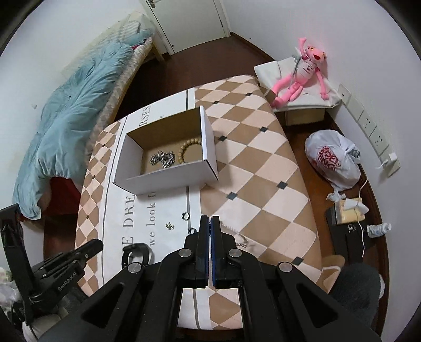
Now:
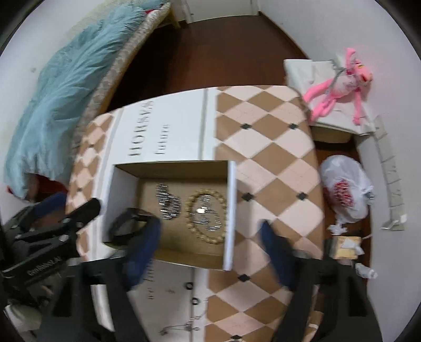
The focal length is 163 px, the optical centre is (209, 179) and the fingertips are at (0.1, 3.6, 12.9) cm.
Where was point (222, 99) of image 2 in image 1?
[198, 92]
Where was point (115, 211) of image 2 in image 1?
[125, 173]
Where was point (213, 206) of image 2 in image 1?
[198, 150]
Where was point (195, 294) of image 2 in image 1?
[192, 224]
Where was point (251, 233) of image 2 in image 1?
[229, 159]
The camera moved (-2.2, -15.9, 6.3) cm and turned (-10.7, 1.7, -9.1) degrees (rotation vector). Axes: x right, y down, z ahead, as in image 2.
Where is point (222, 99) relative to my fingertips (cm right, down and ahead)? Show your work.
In image 1: (198, 92)
Lens distortion: too large to triangulate
Estimated depth ~ 29.2 cm
Right of the camera ~ 2.6 cm
Down from the camera ~ -15.7 cm
From the fingertips = (right, down, depth) - fingertips = (2.6, -15.7, 29.2) - (0.1, 3.6, 12.9) = (2.5, -19.3, 16.3) cm
Between the fingers? no
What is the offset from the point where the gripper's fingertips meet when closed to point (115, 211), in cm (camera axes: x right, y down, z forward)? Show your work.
In image 1: (125, 173)
Lens distortion: too large to triangulate
Estimated depth ~ 21.5 cm
Right of the camera ~ -14.4 cm
Down from the camera ~ 4.9 cm
From the fingertips = (right, down, depth) - fingertips = (-14.4, 4.9, 21.5) - (0.1, 3.6, 12.9) = (-14.5, 1.3, 8.6) cm
Between the fingers? no
